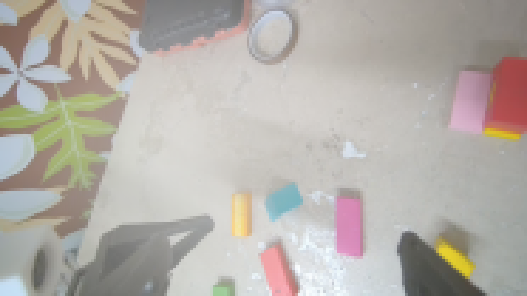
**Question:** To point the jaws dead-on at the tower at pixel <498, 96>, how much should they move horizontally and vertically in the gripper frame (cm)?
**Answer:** right 20.3; up 0.5

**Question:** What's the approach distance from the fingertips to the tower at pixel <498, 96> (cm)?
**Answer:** 13.5

